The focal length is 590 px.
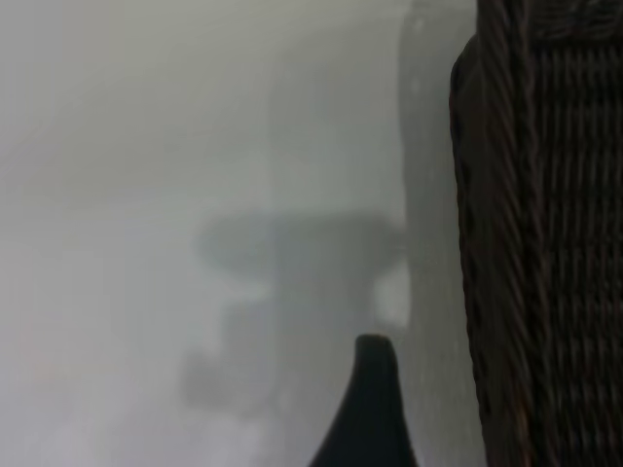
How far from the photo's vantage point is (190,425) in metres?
0.301

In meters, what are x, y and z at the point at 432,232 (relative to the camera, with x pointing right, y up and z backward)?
(0.060, 0.004, -0.313)

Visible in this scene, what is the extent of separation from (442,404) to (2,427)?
221 mm

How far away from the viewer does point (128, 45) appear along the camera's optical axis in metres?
0.325

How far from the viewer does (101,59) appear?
1.063 ft

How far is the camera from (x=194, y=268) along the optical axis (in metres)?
0.310

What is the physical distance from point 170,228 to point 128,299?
1.67 inches

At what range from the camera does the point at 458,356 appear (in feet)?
1.004

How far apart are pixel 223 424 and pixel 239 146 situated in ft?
0.474

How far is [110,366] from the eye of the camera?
0.304 meters

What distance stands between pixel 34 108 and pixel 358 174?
17.6 centimetres

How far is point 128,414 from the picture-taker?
302 millimetres

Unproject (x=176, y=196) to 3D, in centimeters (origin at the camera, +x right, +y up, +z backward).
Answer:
(-7.5, 2.4, -31.5)

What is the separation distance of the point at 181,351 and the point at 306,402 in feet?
0.225

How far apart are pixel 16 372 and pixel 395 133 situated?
0.230 meters

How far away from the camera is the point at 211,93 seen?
32.2 centimetres

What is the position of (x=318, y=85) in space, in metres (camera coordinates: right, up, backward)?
(0.000, 0.084, -0.323)

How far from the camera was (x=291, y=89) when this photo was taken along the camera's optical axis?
322mm
